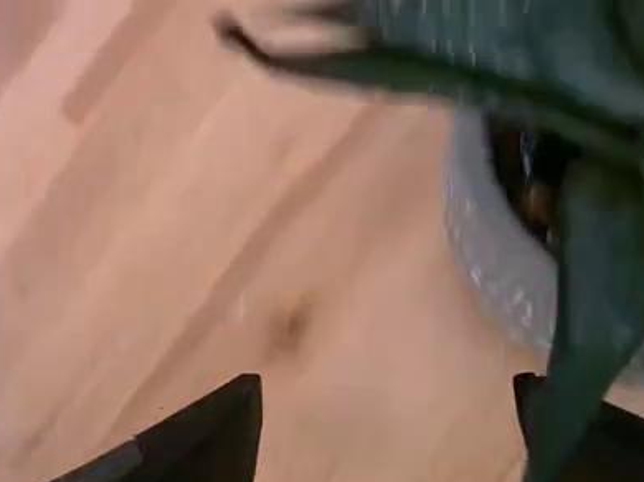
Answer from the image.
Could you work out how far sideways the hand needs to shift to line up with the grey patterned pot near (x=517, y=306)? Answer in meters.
Right 0.043 meters
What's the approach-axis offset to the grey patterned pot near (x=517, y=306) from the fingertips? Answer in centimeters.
About 4.2 centimeters
